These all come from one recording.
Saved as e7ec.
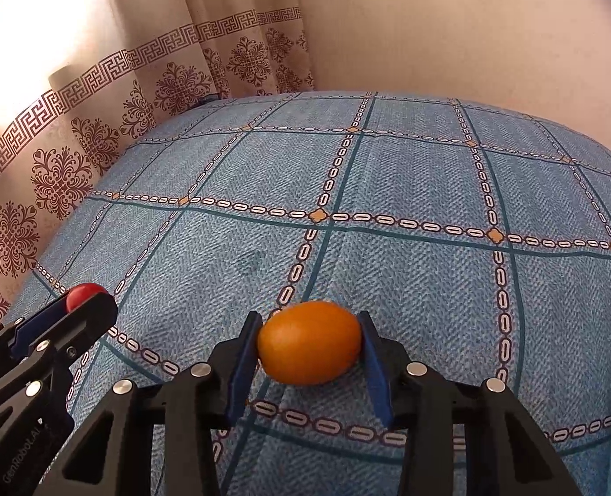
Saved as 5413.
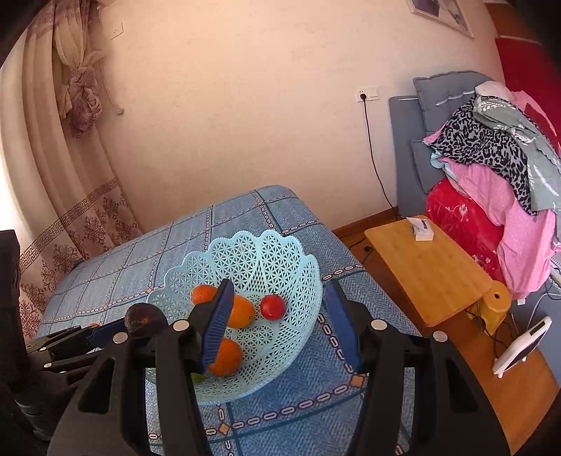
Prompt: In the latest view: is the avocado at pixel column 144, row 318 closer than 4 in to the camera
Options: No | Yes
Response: No

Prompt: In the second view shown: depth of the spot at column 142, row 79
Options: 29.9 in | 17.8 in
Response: 29.9 in

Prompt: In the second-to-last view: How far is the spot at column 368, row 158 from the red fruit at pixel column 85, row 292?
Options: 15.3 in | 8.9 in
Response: 8.9 in

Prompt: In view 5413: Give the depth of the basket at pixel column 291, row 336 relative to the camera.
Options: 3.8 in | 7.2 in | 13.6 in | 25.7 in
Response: 7.2 in

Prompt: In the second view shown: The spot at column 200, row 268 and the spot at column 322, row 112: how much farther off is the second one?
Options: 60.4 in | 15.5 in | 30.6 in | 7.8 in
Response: 30.6 in

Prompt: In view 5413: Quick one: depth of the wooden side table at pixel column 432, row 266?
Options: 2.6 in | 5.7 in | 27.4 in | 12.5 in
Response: 27.4 in

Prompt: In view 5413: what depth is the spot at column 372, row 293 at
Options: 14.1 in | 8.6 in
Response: 8.6 in

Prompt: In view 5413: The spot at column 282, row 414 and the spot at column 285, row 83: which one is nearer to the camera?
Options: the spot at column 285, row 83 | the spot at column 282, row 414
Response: the spot at column 282, row 414

